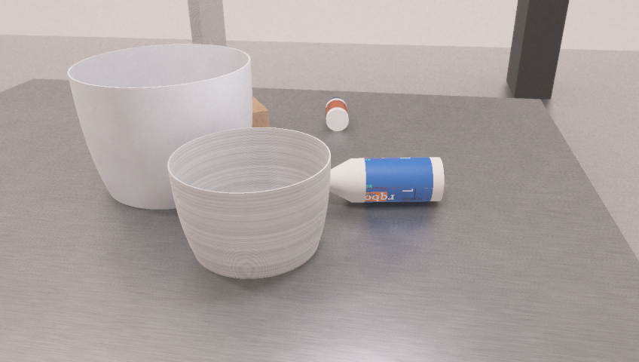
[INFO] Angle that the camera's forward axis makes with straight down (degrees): 64
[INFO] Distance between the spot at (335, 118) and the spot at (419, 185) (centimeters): 33
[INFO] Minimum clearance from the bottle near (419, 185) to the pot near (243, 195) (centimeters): 3
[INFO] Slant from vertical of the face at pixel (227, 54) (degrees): 0
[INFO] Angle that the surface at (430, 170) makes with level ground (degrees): 41
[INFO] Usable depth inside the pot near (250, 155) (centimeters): 11
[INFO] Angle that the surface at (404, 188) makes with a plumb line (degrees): 4
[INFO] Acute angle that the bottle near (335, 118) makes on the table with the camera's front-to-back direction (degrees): 0
